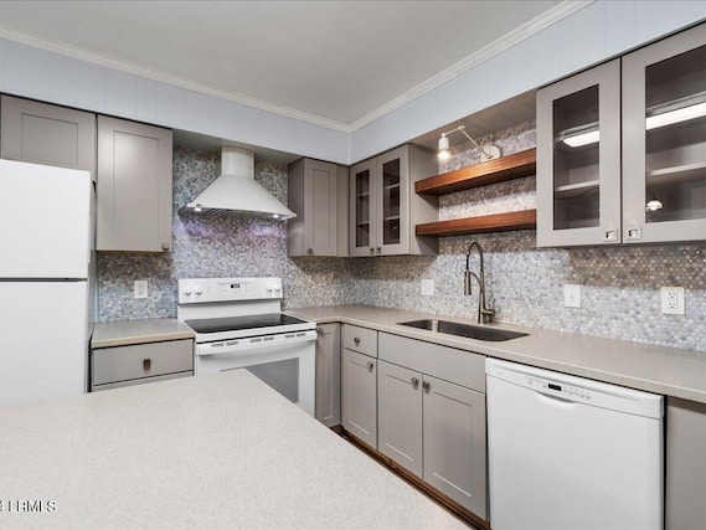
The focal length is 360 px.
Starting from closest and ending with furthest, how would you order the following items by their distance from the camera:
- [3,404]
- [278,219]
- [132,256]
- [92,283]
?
[3,404] < [92,283] < [132,256] < [278,219]

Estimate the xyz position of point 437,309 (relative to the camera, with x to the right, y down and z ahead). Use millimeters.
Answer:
(618, 328, 2647)

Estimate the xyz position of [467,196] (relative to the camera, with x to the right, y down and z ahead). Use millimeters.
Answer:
(784, -469, 2480)

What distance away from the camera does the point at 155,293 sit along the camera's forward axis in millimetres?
2531

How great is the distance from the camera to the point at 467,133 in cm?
233

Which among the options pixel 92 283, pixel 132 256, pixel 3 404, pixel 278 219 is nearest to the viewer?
pixel 3 404

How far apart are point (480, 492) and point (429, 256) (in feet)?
5.07

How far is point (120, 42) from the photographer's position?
1.96 meters

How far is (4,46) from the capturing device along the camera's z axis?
1.85 m

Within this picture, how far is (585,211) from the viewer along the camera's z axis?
159cm

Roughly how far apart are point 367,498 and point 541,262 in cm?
184

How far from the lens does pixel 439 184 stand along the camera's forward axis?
235 cm

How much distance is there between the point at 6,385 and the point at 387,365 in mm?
1767

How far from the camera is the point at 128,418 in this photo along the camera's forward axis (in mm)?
851

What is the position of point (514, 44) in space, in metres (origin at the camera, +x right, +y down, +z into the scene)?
(0.83, -1.13, 1.85)

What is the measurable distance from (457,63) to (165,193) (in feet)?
6.39

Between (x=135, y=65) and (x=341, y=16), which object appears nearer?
(x=341, y=16)

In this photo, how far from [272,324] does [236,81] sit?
5.36 feet

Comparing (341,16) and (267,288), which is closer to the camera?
(341,16)

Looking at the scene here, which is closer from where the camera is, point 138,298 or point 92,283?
point 92,283

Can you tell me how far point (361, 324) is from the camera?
7.86ft

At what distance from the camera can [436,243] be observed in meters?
2.65

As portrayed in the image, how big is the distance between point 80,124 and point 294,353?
1.82m
